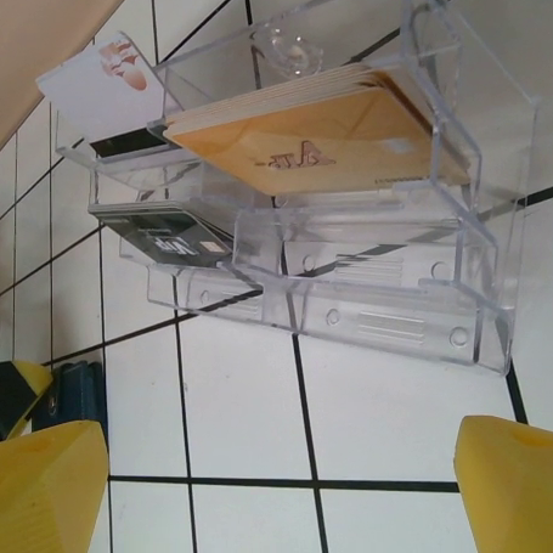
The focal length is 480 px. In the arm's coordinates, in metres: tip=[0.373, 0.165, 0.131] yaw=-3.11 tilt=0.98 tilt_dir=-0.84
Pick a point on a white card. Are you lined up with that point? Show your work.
White card: pixel (94, 78)
Going straight down, the gripper lands at: (502, 407)
Error right in the image ≈ -0.109 m
Error up in the image ≈ 0.137 m
Image right, in the arm's axes = (cos(yaw), sin(yaw)) = (cos(-3.11), sin(-3.11)) = (-1.000, -0.032)
Image up, in the arm's axes = (-sin(yaw), cos(yaw)) = (0.032, -1.000)
Move = error right × image right + error up × image up = -0.109 × (-1.000, -0.032) + 0.137 × (0.032, -1.000) = (0.113, -0.134) m
New position = tip + move = (0.373, 0.165) + (0.113, -0.134) = (0.486, 0.031) m
Distance to move = √(0.113² + (-0.134)²) = 0.175 m
Lined up (within 0.02 m)? 0.175 ≥ 0.02, so no
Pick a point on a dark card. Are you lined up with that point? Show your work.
Dark card: pixel (158, 230)
Going straight down, the gripper lands at: (502, 407)
Error right in the image ≈ -0.126 m
Error up in the image ≈ 0.083 m
Image right, in the arm's axes = (cos(yaw), sin(yaw)) = (cos(-3.11), sin(-3.11)) = (-1.000, -0.032)
Image up, in the arm's axes = (-sin(yaw), cos(yaw)) = (0.032, -1.000)
Move = error right × image right + error up × image up = -0.126 × (-1.000, -0.032) + 0.083 × (0.032, -1.000) = (0.129, -0.079) m
New position = tip + move = (0.373, 0.165) + (0.129, -0.079) = (0.502, 0.086) m
Distance to move = √(0.129² + (-0.079)²) = 0.151 m
Lined up (within 0.02 m)? 0.151 ≥ 0.02, so no
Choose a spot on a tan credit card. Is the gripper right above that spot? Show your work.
Tan credit card: pixel (306, 140)
Going straight down, the gripper lands at: (502, 407)
Error right in the image ≈ -0.015 m
Error up in the image ≈ 0.081 m
Image right, in the arm's axes = (cos(yaw), sin(yaw)) = (cos(-3.11), sin(-3.11)) = (-1.000, -0.032)
Image up, in the arm's axes = (-sin(yaw), cos(yaw)) = (0.032, -1.000)
Move = error right × image right + error up × image up = -0.015 × (-1.000, -0.032) + 0.081 × (0.032, -1.000) = (0.018, -0.081) m
New position = tip + move = (0.373, 0.165) + (0.018, -0.081) = (0.391, 0.084) m
Distance to move = √(0.018² + (-0.081)²) = 0.083 m
Lined up (within 0.02 m)? 0.083 ≥ 0.02, so no
